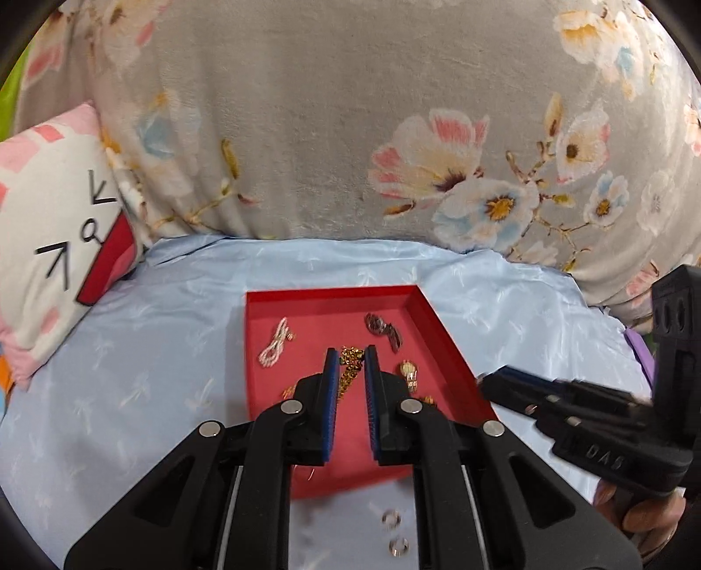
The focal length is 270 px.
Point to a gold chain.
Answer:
[351, 364]

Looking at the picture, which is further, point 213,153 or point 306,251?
point 306,251

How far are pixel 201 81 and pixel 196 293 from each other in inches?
12.01

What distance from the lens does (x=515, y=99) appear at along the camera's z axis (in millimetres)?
279

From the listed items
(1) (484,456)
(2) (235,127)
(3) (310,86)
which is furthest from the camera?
(2) (235,127)

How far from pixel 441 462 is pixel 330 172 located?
40.6cm

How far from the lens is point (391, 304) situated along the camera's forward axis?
1.318 ft

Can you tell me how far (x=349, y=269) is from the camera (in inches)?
17.04

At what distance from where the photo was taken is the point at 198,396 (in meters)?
0.24

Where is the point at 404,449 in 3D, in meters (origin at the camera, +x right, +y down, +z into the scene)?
(0.015, 0.046, 0.065)

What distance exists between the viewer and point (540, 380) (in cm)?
14.0

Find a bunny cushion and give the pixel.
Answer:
[53, 245]

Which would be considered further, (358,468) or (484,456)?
(358,468)

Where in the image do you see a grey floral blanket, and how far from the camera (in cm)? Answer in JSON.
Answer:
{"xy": [351, 131], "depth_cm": 34.2}

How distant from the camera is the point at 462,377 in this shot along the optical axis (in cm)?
29.2

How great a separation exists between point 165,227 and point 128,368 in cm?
29.0

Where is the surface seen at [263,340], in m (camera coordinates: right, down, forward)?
(-0.109, 0.070, 0.320)

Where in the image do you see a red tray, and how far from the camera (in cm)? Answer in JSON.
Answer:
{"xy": [443, 333], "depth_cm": 33.2}

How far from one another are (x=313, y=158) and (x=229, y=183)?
14.3cm

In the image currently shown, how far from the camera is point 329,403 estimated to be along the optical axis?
0.08m

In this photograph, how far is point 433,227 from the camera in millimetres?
489
